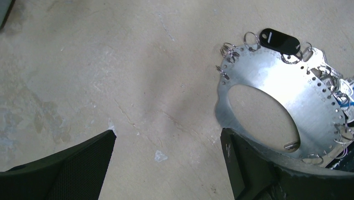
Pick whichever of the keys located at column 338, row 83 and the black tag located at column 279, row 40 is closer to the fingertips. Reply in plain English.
That's the black tag.
